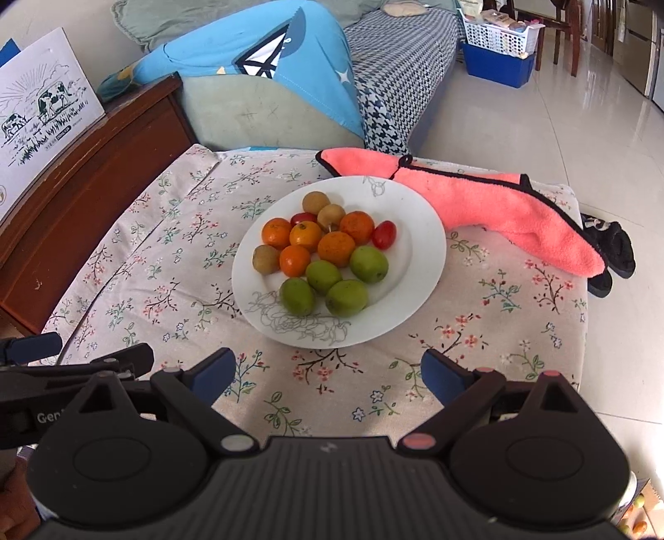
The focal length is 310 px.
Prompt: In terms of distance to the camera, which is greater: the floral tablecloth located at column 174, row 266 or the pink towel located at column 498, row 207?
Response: The floral tablecloth.

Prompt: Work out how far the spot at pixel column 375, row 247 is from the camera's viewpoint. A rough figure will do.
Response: 27 centimeters.

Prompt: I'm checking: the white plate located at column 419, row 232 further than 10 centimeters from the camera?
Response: Yes.

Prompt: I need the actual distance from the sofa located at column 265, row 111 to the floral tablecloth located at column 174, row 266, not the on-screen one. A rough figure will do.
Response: 27 centimeters.

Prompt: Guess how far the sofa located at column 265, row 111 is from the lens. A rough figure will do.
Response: 42 centimeters.

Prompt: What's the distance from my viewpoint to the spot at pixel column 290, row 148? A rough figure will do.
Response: 46 centimeters.

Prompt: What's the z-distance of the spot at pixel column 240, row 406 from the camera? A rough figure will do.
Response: 23 centimeters.

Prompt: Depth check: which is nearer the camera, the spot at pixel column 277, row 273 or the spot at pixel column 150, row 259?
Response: The spot at pixel column 277, row 273.

